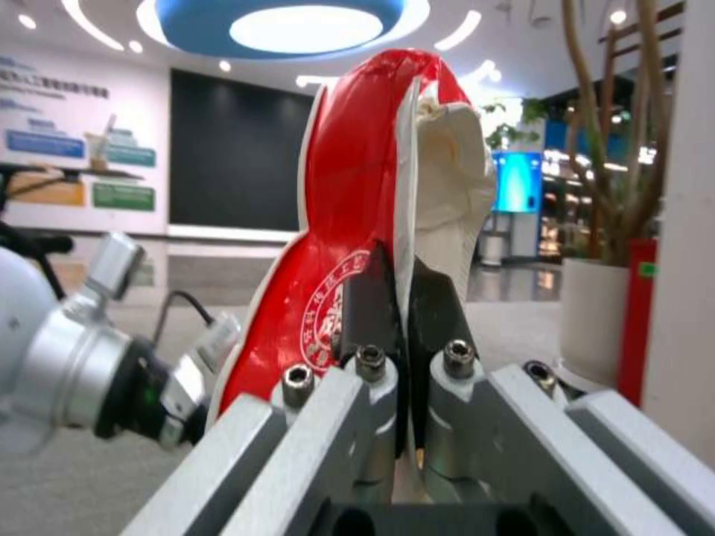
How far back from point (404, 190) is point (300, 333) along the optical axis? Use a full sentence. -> Along the optical axis, point (300, 333) is offset behind point (404, 190) by 2.1 centimetres.
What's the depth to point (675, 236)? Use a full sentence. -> Looking through the camera, point (675, 236) is about 119.8 centimetres away.
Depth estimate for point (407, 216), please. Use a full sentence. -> The distance between the camera and point (407, 216) comes out to 11.4 centimetres.
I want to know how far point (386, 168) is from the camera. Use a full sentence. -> The estimated depth of point (386, 168) from the camera is 13.8 centimetres.
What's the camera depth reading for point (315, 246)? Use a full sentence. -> From where the picture was taken, point (315, 246) is about 15.5 centimetres away.
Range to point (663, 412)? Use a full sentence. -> Point (663, 412) appears at a camera distance of 121.6 centimetres.
